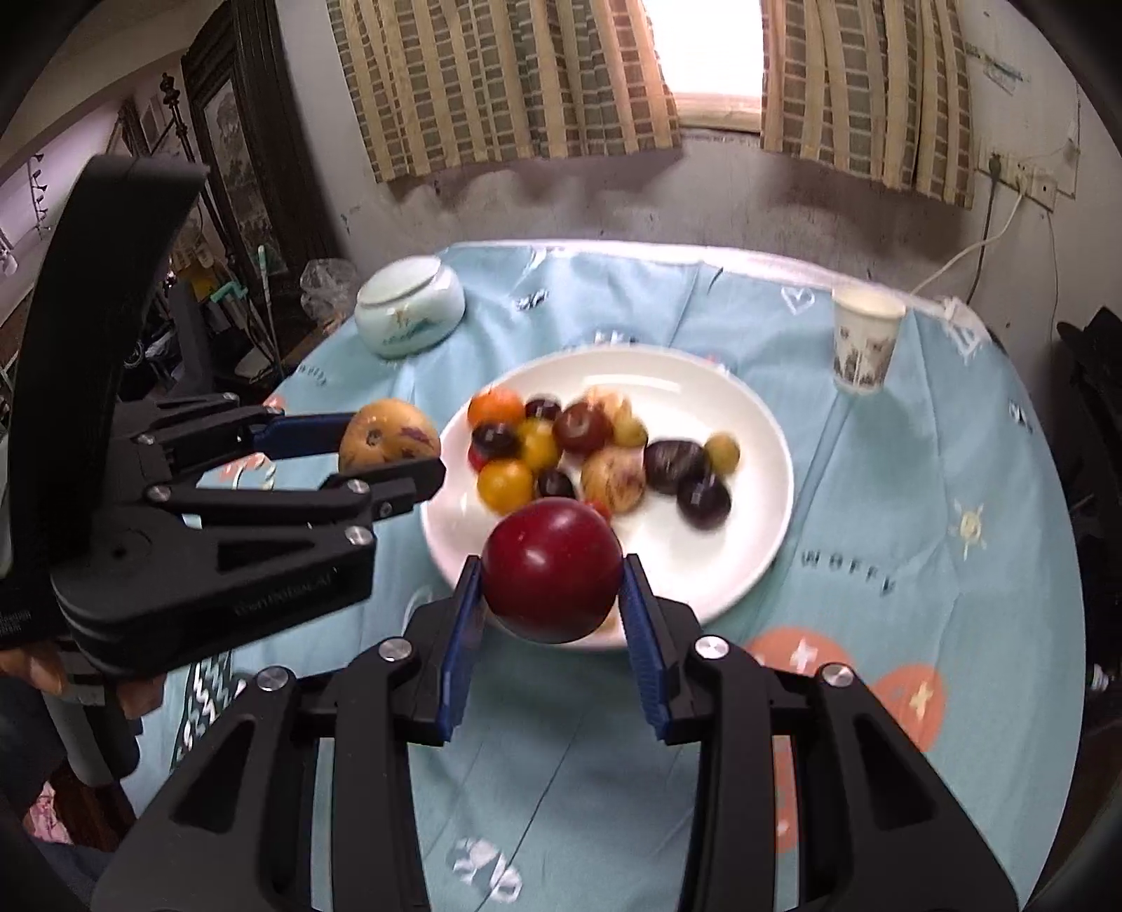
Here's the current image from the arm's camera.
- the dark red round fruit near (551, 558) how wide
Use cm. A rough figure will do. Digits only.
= 4
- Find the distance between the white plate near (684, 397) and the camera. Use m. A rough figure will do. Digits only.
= 0.33
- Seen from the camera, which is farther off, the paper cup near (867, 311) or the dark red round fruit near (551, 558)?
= paper cup
